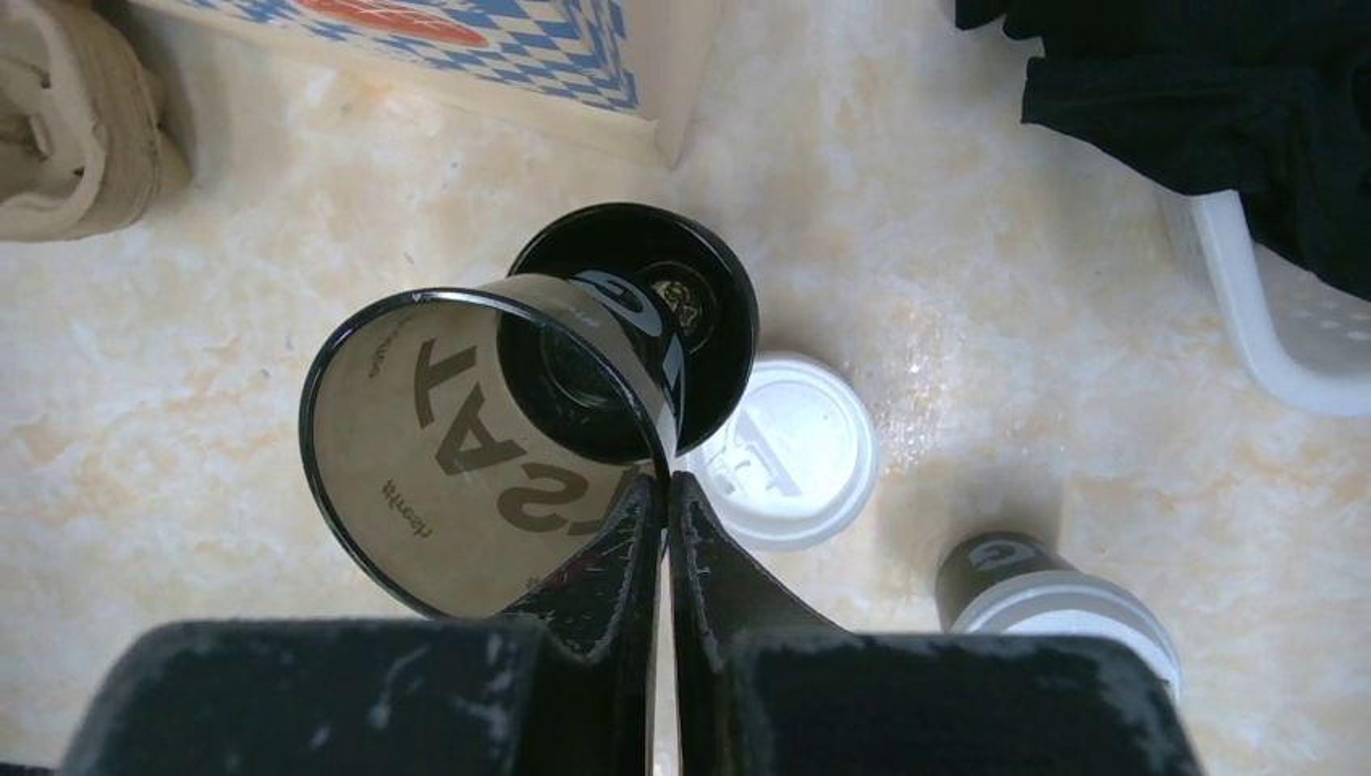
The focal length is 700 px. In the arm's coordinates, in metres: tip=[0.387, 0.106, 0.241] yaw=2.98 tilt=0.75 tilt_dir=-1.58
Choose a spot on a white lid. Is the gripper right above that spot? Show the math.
White lid: at (1045, 602)
Spot straight below the gripper: (709, 415)
Offset right in the image: about 0.129 m
Offset up in the image: about -0.075 m
Image right, in the arm's axes = (cos(yaw), sin(yaw)) = (cos(2.98), sin(2.98)) = (-0.987, 0.161)
Image up, in the arm's axes = (-sin(yaw), cos(yaw)) = (-0.161, -0.987)
Move = offset right * image right + offset up * image up = 0.129 * (-0.987, 0.161) + (-0.075) * (-0.161, -0.987) = (-0.115, 0.095) m
Goal = tip + move = (0.387, 0.106) + (-0.115, 0.095) = (0.272, 0.201) m
Distance to move = sqrt((-0.115)^2 + 0.095^2) = 0.149 m
Lined up (within 0.02 m)? 0.149 >= 0.02, so no
